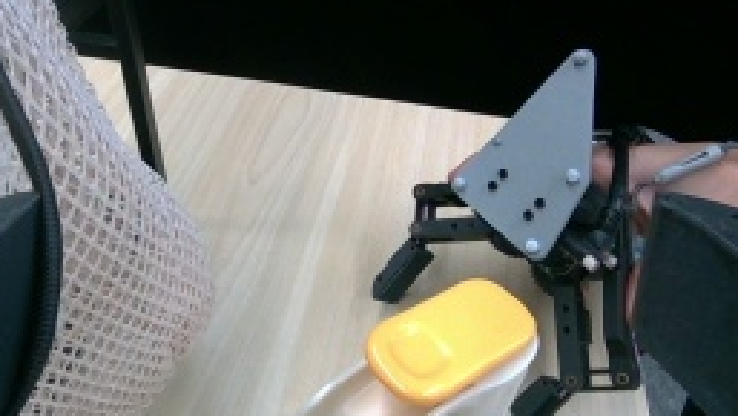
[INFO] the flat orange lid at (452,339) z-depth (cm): 18
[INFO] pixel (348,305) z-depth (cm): 39
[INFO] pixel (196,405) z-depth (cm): 33
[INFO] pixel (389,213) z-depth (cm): 45
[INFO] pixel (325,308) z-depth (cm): 39
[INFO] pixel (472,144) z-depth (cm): 51
